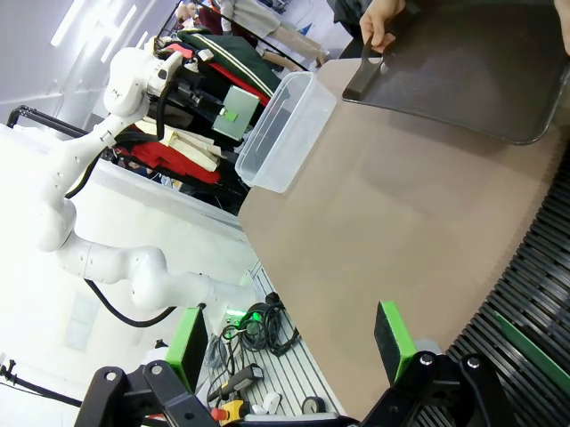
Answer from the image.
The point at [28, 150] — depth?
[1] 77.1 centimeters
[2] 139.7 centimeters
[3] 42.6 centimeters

[2]

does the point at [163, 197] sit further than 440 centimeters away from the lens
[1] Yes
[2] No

[2]

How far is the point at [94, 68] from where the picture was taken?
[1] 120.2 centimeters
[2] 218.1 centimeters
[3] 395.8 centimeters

[3]

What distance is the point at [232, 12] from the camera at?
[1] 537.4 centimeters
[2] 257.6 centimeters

[2]

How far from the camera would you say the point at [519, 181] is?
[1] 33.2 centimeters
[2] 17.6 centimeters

[1]

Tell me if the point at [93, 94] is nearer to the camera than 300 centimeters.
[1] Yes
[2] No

[2]

